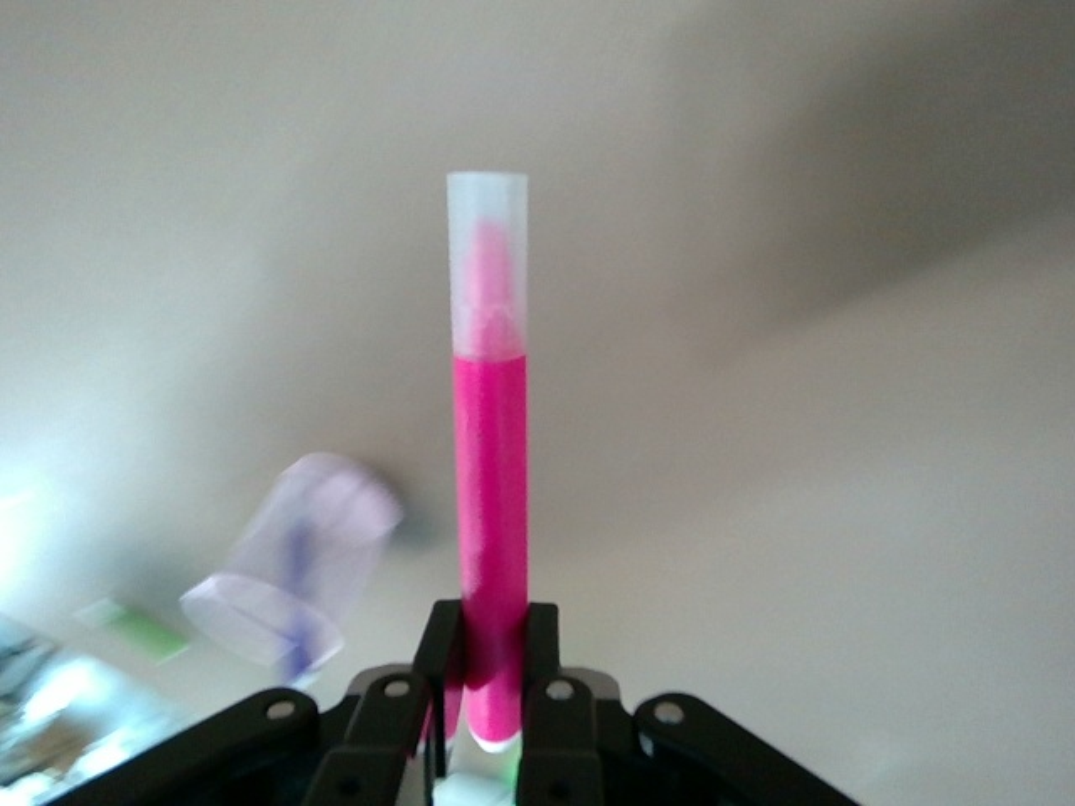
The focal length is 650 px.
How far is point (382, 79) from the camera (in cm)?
22.5
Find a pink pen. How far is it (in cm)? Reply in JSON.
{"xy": [487, 202], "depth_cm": 11.4}
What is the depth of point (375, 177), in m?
0.254
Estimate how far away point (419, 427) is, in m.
0.362
